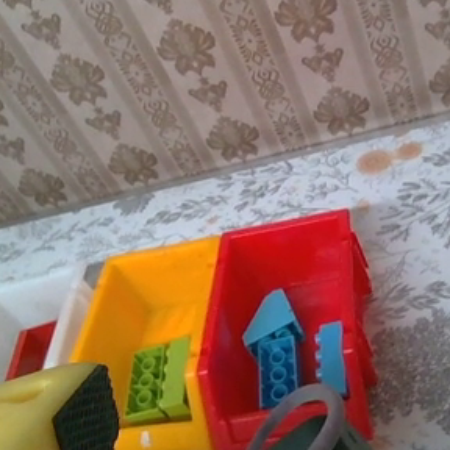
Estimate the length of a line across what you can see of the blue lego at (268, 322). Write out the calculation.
Physical span ≈ 4.5 cm
Edges: (244, 334), (293, 311)
Apparent span = √((293 - 244)² + (334 - 311)²) = 54 px
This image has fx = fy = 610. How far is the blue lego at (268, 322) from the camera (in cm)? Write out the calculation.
Depth = focal length · physical span / apparent span = 610 · 4.5 / 54 = 50.8 cm
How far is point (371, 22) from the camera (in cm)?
66.3
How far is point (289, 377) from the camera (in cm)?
49.3
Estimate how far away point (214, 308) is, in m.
0.491
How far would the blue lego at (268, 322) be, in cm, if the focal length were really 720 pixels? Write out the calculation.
Depth = focal length · physical span / apparent span = 720 · 4.5 / 54 = 60.0 cm
